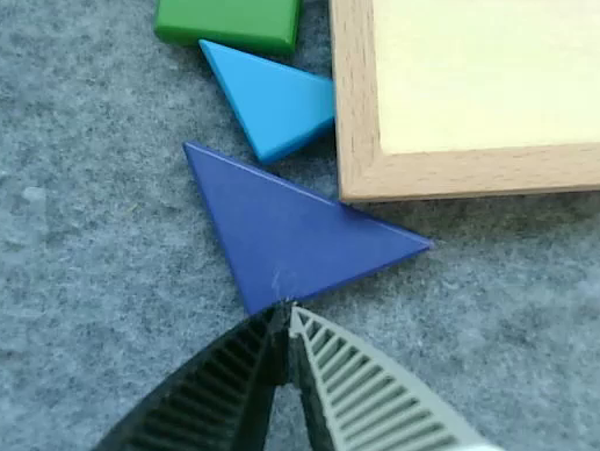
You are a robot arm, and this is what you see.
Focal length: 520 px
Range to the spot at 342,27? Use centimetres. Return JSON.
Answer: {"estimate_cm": 12}
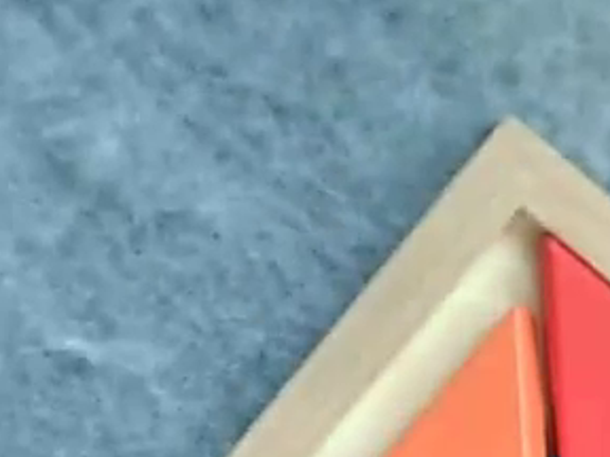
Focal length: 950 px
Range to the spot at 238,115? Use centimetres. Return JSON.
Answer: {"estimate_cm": 15}
